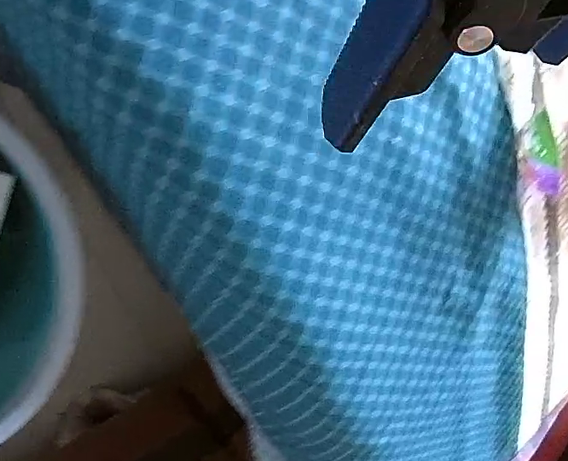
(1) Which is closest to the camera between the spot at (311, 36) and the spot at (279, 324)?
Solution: the spot at (311, 36)
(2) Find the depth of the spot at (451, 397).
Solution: approximately 0.38 m
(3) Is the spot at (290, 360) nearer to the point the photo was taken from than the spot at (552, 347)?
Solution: yes
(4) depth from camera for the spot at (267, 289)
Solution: approximately 0.25 m
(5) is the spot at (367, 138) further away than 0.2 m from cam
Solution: yes
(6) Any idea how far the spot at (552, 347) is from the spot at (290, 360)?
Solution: approximately 0.34 m
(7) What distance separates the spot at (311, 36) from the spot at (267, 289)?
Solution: approximately 0.12 m
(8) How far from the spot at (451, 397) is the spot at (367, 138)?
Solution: approximately 0.23 m
